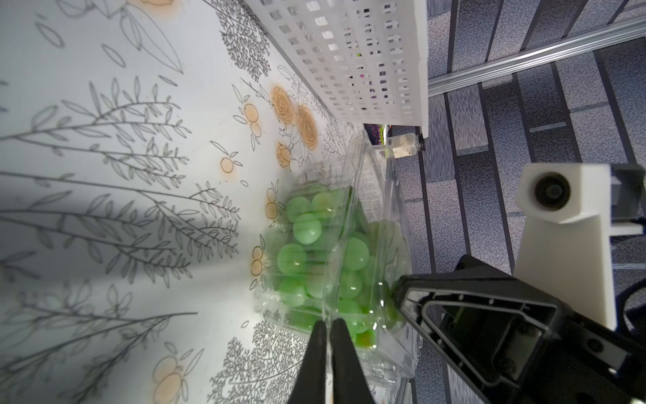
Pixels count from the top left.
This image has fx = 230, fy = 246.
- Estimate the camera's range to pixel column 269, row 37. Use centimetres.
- 17.6 cm
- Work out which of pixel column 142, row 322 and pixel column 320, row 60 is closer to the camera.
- pixel column 142, row 322
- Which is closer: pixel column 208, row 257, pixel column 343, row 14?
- pixel column 208, row 257
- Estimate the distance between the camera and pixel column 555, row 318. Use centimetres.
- 11.2 cm
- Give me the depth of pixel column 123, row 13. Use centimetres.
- 8.7 cm
